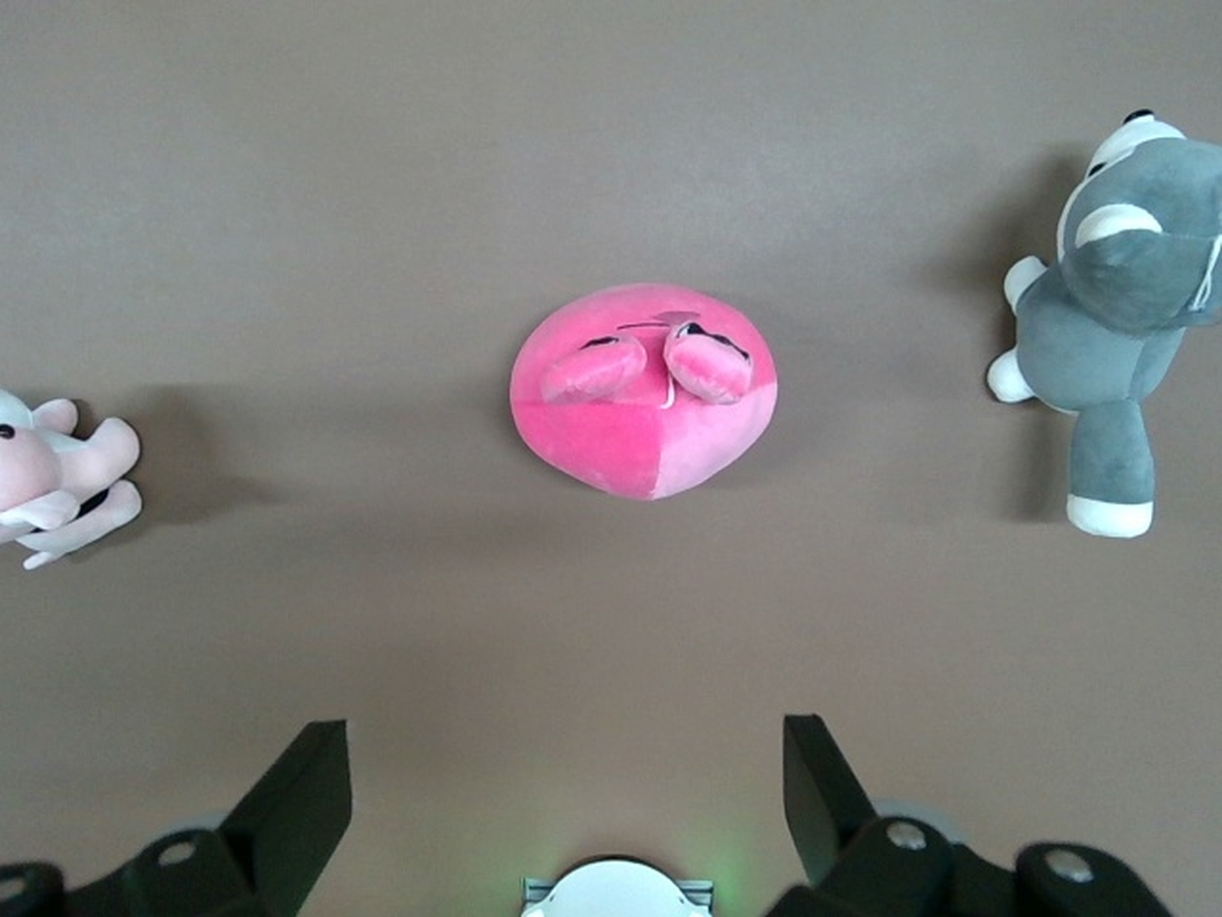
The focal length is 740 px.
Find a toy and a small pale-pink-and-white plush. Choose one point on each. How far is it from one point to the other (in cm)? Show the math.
Toy: pixel (1104, 316), depth ≈ 47.4 cm
Small pale-pink-and-white plush: pixel (52, 469), depth ≈ 53.2 cm
Offset in the image plane ≈ 73.3 cm
Depth offset = 53.2 - 47.4 = 5.8 cm
Distance = √(offset in the image plane² + depth offset²) = √(73.3² + 5.8²) = 73.5 cm
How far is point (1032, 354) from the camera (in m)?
0.54
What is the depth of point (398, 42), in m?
0.55
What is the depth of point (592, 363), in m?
0.40
